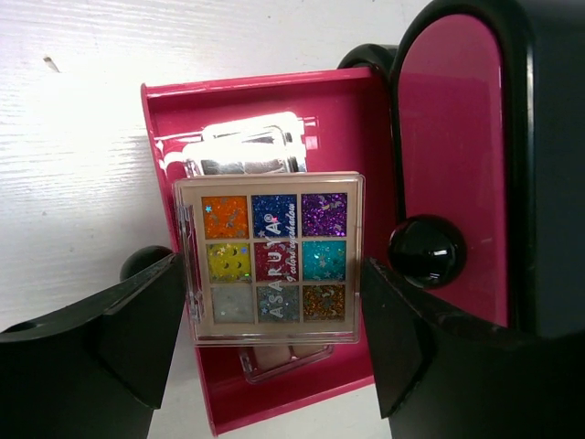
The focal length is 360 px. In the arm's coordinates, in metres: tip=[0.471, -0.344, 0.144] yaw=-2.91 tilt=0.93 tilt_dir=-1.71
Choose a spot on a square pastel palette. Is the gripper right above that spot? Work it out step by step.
Square pastel palette: pixel (272, 240)
Spot straight below the gripper: (272, 263)
Gap right in the image ≈ -0.004 m
Gap up in the image ≈ 0.010 m
Image right, in the arm's axes = (cos(yaw), sin(yaw)) = (cos(-2.91), sin(-2.91)) = (-0.973, -0.230)
Image up, in the arm's axes = (-sin(yaw), cos(yaw)) = (0.230, -0.973)
Move = gap right × image right + gap up × image up = -0.004 × (-0.973, -0.230) + 0.010 × (0.230, -0.973) = (0.006, -0.009) m
New position = tip + move = (0.471, -0.344) + (0.006, -0.009) = (0.477, -0.353) m
Distance to move = √(0.006² + (-0.009)²) = 0.011 m
Lined up (within 0.02 m)? 0.011 < 0.02, so yes
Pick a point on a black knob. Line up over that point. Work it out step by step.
Black knob: pixel (427, 251)
Spot straight below the gripper: (272, 263)
Gap right in the image ≈ 0.049 m
Gap up in the image ≈ 0.006 m
Image right, in the arm's axes = (cos(yaw), sin(yaw)) = (cos(-2.91), sin(-2.91)) = (-0.973, -0.230)
Image up, in the arm's axes = (-sin(yaw), cos(yaw)) = (0.230, -0.973)
Move = gap right × image right + gap up × image up = 0.049 × (-0.973, -0.230) + 0.006 × (0.230, -0.973) = (-0.046, -0.017) m
New position = tip + move = (0.471, -0.344) + (-0.046, -0.017) = (0.425, -0.361) m
Distance to move = √((-0.046)² + (-0.017)²) = 0.049 m
Lined up before the move (within 0.02 m)? 0.049 ≥ 0.02, so no
